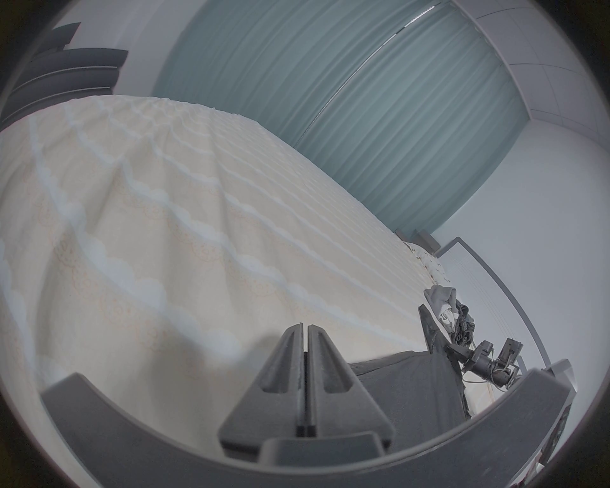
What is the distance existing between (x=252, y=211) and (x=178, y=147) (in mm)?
171

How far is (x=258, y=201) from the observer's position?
0.236 meters

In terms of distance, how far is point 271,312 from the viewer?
12.8 cm

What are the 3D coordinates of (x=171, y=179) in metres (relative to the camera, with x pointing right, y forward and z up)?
(-0.149, 0.148, 0.073)

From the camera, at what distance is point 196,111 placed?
1.238 ft

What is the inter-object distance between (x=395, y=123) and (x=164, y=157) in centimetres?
158.2

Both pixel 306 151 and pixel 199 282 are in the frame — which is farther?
pixel 306 151

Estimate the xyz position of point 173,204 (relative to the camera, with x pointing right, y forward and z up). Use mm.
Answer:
(-124, 130, 37)

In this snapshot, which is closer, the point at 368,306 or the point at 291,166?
the point at 368,306

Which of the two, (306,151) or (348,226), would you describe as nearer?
(348,226)

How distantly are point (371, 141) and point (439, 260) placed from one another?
1.293 metres

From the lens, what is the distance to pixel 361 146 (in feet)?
4.005

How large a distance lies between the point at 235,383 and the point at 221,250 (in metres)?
0.103

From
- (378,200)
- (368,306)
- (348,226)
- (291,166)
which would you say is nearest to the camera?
(368,306)

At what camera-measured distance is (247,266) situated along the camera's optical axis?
0.477 ft

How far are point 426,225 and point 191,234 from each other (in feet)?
6.950

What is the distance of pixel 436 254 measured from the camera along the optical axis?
1.419 metres

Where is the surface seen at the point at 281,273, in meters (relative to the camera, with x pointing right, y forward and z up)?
(-0.023, 0.167, -0.031)

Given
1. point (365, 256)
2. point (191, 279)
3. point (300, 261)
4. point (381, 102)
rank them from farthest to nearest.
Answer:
point (381, 102)
point (365, 256)
point (300, 261)
point (191, 279)

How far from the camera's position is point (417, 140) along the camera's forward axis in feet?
3.655

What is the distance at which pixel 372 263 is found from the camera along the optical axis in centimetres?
38.4

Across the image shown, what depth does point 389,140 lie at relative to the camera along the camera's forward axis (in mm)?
1162

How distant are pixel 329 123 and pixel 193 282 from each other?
146.4 cm
